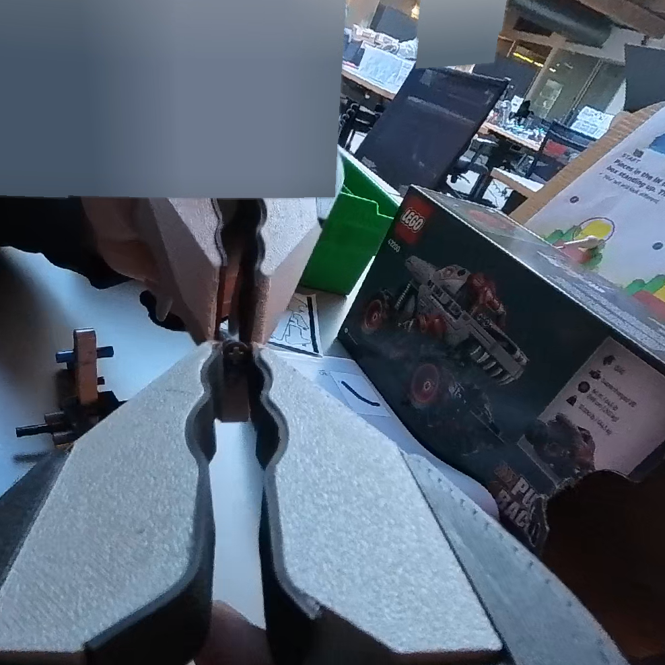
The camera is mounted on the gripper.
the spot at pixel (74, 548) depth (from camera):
0.068 m
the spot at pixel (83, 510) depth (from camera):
0.075 m
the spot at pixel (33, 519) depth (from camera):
0.071 m
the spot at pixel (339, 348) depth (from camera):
0.490 m
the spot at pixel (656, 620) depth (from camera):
0.319 m
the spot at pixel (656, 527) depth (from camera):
0.302 m
